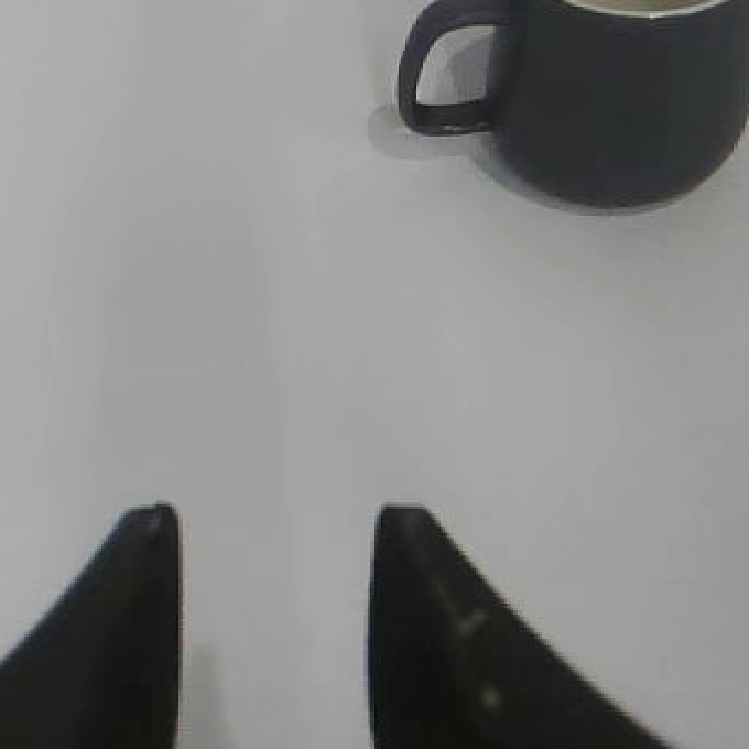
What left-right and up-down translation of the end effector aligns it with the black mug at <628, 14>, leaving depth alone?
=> Move 4.4 in to the right and 1.5 in up.
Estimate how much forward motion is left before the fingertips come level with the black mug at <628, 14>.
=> Still 9.4 in.
